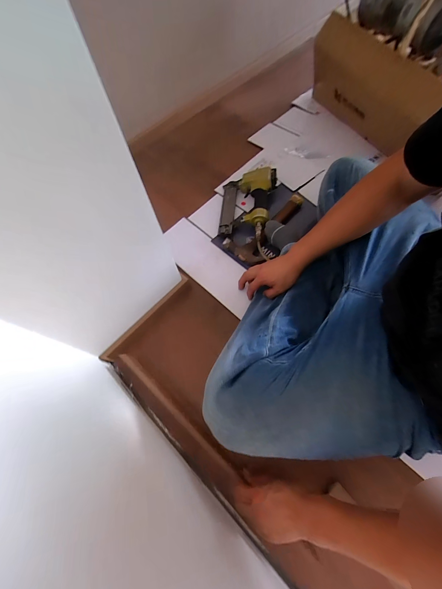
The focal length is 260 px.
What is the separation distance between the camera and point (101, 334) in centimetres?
58.9

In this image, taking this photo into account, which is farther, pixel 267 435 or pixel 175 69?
pixel 175 69

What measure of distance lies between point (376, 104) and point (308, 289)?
0.717m

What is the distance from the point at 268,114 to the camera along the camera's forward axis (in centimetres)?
127.8

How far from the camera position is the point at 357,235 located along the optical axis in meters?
0.518

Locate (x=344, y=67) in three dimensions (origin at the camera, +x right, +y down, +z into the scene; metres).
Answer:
(0.486, -0.895, 1.004)

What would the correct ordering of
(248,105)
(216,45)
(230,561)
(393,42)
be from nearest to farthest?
(230,561)
(393,42)
(216,45)
(248,105)

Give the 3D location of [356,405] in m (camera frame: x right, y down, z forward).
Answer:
(0.213, 0.175, 0.402)

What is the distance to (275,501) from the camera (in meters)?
0.407

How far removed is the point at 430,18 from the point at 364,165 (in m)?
0.475

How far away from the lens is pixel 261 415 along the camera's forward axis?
373mm

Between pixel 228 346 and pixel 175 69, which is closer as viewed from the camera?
pixel 228 346

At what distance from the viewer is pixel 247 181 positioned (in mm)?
792

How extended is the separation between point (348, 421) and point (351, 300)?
0.675 feet

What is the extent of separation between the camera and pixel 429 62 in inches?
32.41

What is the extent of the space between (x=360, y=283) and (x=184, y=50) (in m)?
0.862

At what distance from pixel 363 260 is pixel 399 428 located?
0.301 metres

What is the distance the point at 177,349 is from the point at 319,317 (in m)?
0.345

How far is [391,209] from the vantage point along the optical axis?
1.555 feet

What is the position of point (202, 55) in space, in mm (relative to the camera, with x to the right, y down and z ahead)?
(-63, -799, 850)

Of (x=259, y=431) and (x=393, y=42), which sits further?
(x=393, y=42)

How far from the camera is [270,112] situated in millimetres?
1295

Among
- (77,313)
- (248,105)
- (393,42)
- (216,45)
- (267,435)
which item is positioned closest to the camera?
(267,435)
